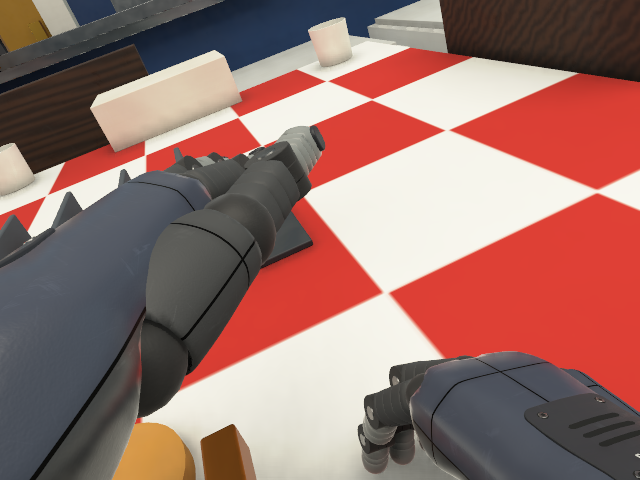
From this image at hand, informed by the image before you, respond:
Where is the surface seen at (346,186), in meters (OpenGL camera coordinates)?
(0.033, 0.066, -0.589)

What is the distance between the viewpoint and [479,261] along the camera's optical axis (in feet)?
1.295

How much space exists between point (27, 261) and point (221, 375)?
305 millimetres

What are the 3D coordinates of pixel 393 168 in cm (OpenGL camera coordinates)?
(9.1, 8.8, -59.1)

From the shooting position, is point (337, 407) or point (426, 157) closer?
point (337, 407)

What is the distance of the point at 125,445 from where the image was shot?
0.085 m

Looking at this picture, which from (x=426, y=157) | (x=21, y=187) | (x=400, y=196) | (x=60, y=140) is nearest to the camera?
(x=400, y=196)

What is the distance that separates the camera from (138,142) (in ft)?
3.655

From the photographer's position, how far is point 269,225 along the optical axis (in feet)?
0.422

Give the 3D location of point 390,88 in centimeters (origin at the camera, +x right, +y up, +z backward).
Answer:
(12.9, 27.7, -87.2)

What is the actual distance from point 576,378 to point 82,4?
14.426ft

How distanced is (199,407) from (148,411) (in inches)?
11.05

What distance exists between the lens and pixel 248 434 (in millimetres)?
320

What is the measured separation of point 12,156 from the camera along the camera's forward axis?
1.066 metres

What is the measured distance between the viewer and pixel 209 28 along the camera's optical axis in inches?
83.59

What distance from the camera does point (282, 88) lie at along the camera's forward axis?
3.728 feet

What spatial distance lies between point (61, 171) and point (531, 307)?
110.7 centimetres

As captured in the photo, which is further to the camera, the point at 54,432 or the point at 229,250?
the point at 229,250

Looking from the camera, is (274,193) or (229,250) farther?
(274,193)

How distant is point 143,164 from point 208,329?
927mm

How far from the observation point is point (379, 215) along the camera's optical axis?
0.506 meters

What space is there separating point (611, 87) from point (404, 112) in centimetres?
27.6

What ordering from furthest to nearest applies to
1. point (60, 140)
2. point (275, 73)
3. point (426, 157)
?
point (275, 73)
point (60, 140)
point (426, 157)
